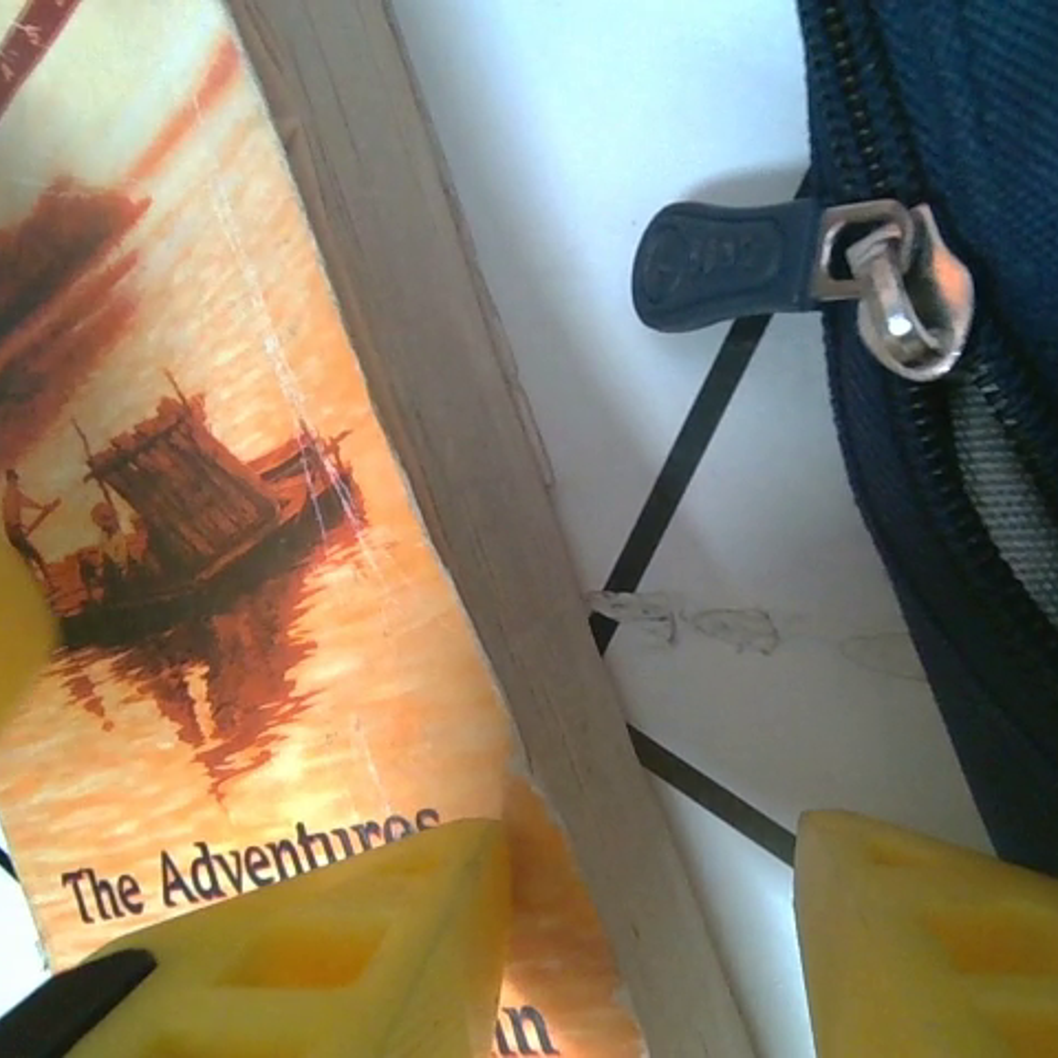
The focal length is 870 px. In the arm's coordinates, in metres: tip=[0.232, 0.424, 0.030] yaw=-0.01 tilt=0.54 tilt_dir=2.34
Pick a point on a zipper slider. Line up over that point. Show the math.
Zipper slider: pixel (713, 263)
Where the gripper would land: (703, 801)
Gap right in the picture ≈ 0.005 m
Gap up in the picture ≈ 0.063 m
Picture right, in the arm's axes = (cos(yaw), sin(yaw)) = (cos(-0.01), sin(-0.01)) = (1.000, -0.010)
Picture up, in the arm's axes = (-sin(yaw), cos(yaw)) = (0.010, 1.000)
Move = gap right × picture right + gap up × picture up = 0.005 × (1.000, -0.010) + 0.063 × (0.010, 1.000) = (0.006, 0.063) m
Goal = tip + move = (0.232, 0.424) + (0.006, 0.063) = (0.238, 0.487) m
Distance to move = √(0.006² + 0.063²) = 0.063 m
Lined up before moving (within 0.02 m)? 0.063 ≥ 0.02, so no
